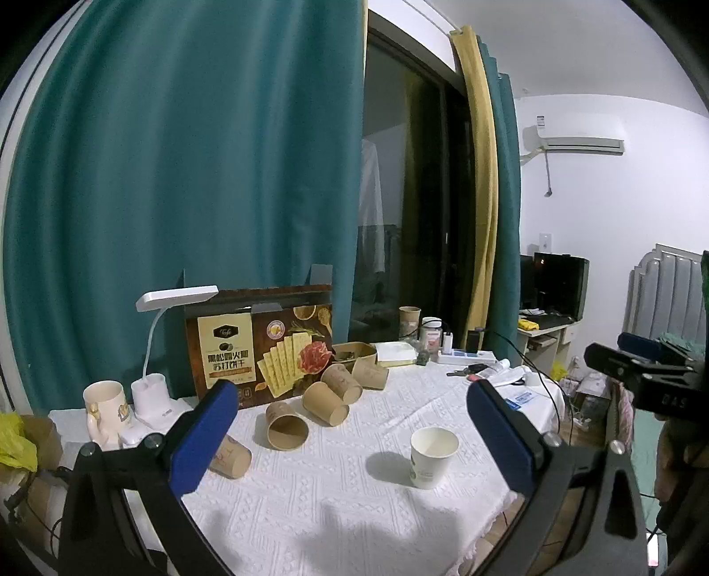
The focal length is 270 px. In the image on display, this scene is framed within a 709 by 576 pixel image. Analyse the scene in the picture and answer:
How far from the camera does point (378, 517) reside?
0.29 m

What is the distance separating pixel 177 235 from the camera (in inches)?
20.31

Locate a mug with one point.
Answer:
(103, 410)

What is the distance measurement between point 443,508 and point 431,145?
1.58m

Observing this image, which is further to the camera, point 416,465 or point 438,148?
point 438,148

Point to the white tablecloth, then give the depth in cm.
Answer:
[310,496], 32.8 cm

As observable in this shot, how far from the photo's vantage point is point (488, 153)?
1.04m

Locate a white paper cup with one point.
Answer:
(431, 456)

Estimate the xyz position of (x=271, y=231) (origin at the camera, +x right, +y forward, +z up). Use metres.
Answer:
(-0.215, 0.689, 0.185)

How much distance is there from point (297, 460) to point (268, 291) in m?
0.34

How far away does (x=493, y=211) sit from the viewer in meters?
1.15

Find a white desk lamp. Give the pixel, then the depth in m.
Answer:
[152, 381], 0.466 m

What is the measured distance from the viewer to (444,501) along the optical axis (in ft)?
1.02

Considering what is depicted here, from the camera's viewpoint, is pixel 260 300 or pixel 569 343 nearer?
pixel 260 300

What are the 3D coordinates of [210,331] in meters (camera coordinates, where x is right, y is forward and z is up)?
(-0.285, 0.495, -0.063)

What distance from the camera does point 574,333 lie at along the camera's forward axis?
1659 mm

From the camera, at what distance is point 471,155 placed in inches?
46.93

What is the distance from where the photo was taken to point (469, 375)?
73.0 centimetres

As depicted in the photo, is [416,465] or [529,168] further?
[529,168]

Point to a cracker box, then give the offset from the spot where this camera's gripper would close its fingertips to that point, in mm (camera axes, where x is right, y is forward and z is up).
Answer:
[261,350], offset (-198, 437, -76)

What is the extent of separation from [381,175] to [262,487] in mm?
1597

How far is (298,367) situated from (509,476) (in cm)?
60.3
